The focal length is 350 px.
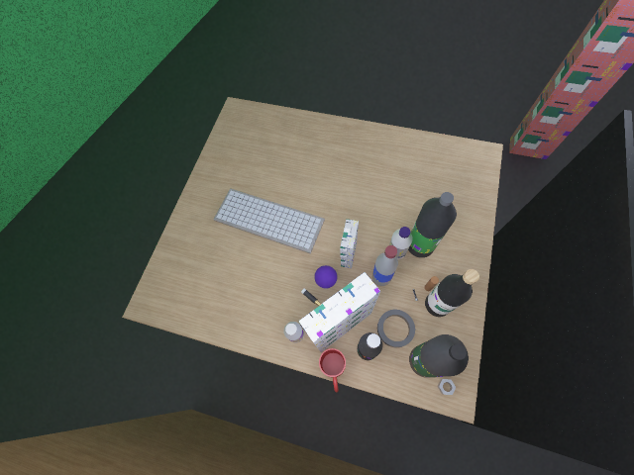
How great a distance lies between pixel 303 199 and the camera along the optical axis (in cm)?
121.1

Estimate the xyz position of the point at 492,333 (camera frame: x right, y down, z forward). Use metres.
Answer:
(0.793, 0.436, 1.576)

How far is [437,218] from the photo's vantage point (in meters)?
0.871

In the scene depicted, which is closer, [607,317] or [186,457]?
[607,317]

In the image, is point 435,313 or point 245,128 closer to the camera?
point 435,313

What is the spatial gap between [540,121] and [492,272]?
3.080ft

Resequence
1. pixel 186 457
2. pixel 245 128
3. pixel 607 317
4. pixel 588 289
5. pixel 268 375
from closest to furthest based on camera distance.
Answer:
pixel 607 317 → pixel 588 289 → pixel 186 457 → pixel 245 128 → pixel 268 375

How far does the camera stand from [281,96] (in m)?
2.585

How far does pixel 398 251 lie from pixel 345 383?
40.6cm

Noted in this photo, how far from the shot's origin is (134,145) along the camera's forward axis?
250.2cm

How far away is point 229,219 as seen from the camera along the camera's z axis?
3.877ft

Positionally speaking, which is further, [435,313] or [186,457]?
[186,457]

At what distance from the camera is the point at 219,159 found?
4.264 feet

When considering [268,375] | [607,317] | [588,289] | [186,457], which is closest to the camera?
[607,317]

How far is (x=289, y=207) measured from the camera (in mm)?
1189

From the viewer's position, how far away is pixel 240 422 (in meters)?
1.770

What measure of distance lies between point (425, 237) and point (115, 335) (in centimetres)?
185.6

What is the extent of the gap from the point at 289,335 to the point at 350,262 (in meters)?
0.278

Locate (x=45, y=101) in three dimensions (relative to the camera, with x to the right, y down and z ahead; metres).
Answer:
(-1.709, -0.856, 2.195)

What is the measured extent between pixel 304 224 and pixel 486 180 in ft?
2.094

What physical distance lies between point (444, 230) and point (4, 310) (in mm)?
2539

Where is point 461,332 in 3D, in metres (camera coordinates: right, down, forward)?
(0.415, 0.275, 1.006)

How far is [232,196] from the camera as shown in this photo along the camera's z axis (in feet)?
3.987
